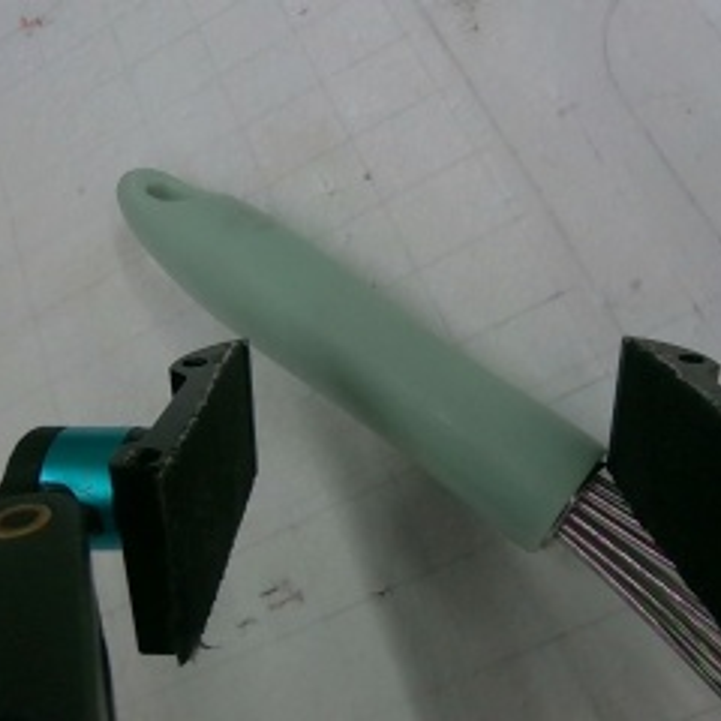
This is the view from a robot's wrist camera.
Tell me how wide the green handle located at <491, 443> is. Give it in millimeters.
around 21 millimeters
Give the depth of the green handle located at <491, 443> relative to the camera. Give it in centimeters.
around 10.4 centimeters
